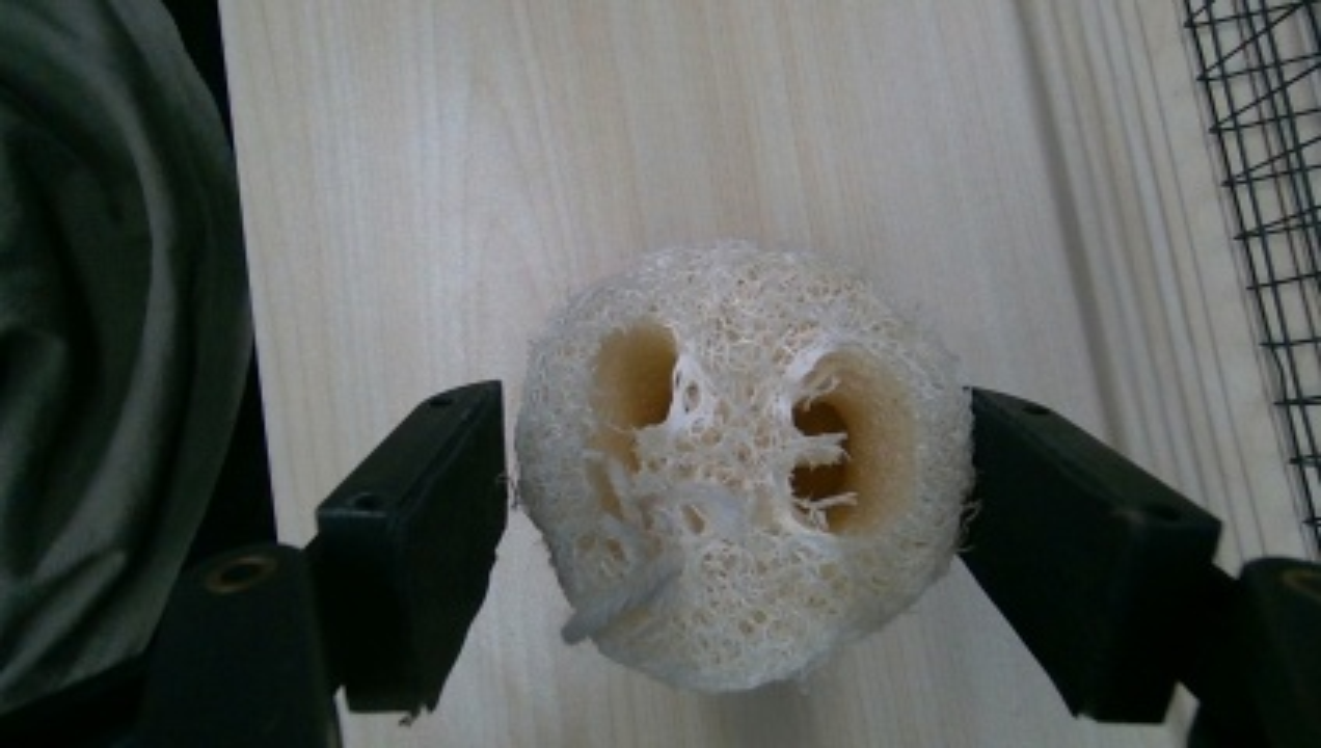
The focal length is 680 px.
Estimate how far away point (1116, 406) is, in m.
0.16
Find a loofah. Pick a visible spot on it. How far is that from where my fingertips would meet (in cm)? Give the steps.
Where the fingertips would meet: at (712, 413), depth ≈ 11.2 cm
Loofah: at (746, 434), depth ≈ 8.8 cm
Ahead = object depth − fingertip depth = 8.8 − 11.2 = -2.4 cm
Right of the fingertips ≈ 0.2 cm
Down from the fingertips ≈ 0.1 cm
Total distance = √(ahead² + right² + down²) = √((-2.4)² + 0.2² + 0.1²) = 2.4 cm
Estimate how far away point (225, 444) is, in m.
0.26
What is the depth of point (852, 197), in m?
0.17
